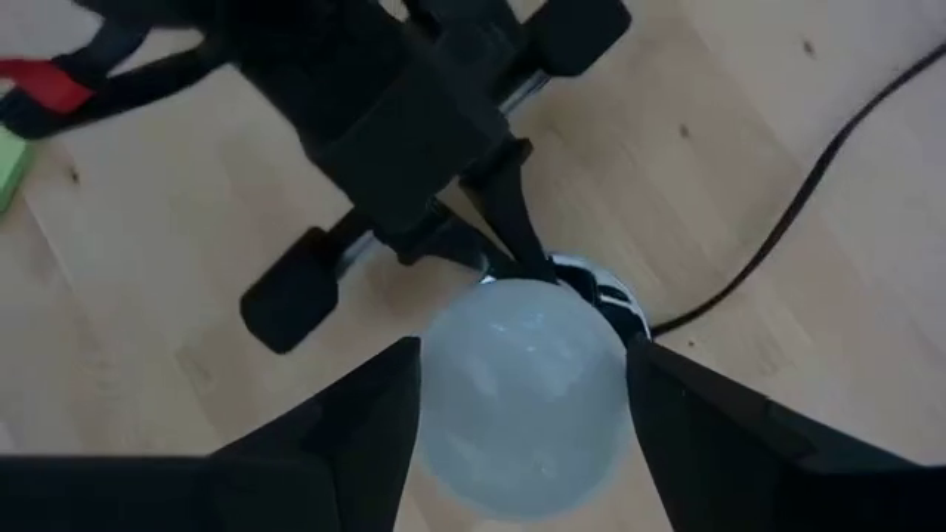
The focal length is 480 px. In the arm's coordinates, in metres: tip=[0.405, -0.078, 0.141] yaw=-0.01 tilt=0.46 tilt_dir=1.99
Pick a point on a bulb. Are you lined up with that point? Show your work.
Bulb: pixel (518, 392)
Going straight down, the gripper lands at: (523, 350)
Error right in the image ≈ -0.001 m
Error up in the image ≈ -0.009 m
Image right, in the arm's axes = (cos(yaw), sin(yaw)) = (cos(-0.01), sin(-0.01)) = (1.000, -0.010)
Image up, in the arm's axes = (-sin(yaw), cos(yaw)) = (0.010, 1.000)
Move = error right × image right + error up × image up = -0.001 × (1.000, -0.010) + (-0.009) × (0.010, 1.000) = (-0.001, -0.009) m
Target = tip + move = (0.405, -0.078) + (-0.001, -0.009) = (0.404, -0.087) m
Distance to move = √((-0.001)² + (-0.009)²) = 0.009 m
Lined up (within 0.02 m)? 0.009 < 0.02, so yes
